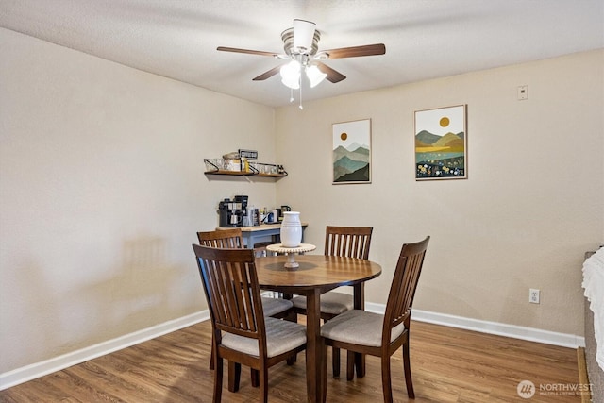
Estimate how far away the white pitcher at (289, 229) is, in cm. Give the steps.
Opposite edges: (291, 211), (291, 247)
Real size ≈ 24.0 cm
Size in the image = 247 − 211 = 36 px
Focal length ≈ 370 px
Distance = focal length × real size / size in the image = 370 × 24.0 / 36 = 246.7 cm
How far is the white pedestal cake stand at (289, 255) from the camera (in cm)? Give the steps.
Opposite edges: (265, 248), (316, 248)
Real size ≈ 33.3 cm
Size in the image = 316 − 265 = 51 px
Distance = focal length × real size / size in the image = 370 × 33.3 / 51 = 241.6 cm
